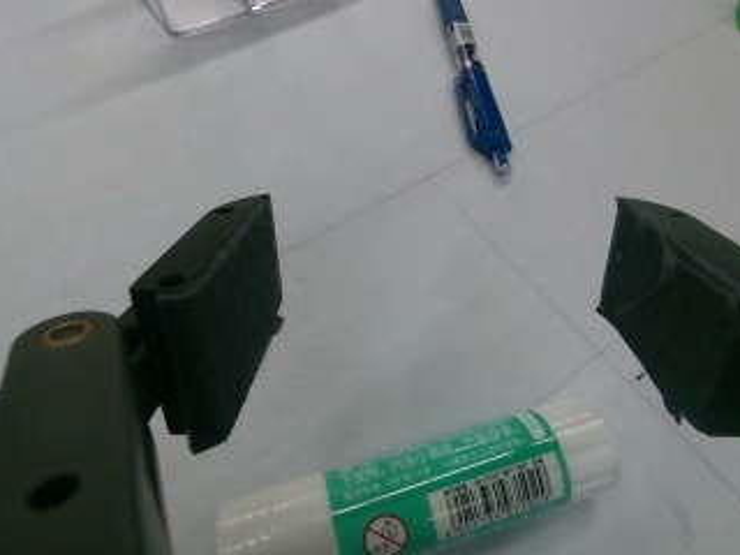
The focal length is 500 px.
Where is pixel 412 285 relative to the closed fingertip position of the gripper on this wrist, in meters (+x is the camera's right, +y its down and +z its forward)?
(0.002, 0.007, 0.066)

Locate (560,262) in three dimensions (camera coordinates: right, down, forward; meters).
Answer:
(0.069, -0.005, 0.176)

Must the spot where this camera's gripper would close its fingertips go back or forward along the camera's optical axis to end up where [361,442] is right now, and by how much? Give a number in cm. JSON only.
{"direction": "forward", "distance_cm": 3.8}

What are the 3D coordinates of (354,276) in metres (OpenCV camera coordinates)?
(-0.005, 0.000, 0.175)

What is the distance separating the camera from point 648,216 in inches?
3.71

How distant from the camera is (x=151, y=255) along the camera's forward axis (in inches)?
7.15

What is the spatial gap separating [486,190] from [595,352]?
0.244 ft

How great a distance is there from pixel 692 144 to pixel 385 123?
13.4cm

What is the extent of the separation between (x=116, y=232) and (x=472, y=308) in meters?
0.130

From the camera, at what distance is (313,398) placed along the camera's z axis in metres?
0.153

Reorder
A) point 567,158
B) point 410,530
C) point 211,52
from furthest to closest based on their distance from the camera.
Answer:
point 211,52 → point 567,158 → point 410,530

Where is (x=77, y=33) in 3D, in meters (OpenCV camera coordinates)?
(-0.140, -0.118, 0.252)

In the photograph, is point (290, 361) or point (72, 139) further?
point (72, 139)

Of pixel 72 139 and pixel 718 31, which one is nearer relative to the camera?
pixel 72 139

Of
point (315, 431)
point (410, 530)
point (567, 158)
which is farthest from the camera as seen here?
point (567, 158)

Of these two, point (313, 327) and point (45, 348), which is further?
point (313, 327)

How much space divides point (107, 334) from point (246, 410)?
82mm

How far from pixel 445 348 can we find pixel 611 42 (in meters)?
0.193

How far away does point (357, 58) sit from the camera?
0.240 metres

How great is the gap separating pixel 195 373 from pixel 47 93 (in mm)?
209

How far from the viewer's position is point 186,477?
0.142 m

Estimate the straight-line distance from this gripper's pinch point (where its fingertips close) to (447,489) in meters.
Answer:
0.055

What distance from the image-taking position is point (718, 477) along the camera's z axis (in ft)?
0.446

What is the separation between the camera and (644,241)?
0.093 meters

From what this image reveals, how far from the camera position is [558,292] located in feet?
0.556

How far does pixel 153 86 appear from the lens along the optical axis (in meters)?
0.230

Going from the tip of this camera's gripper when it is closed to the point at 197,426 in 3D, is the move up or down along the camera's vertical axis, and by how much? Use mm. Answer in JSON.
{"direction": "down", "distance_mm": 29}
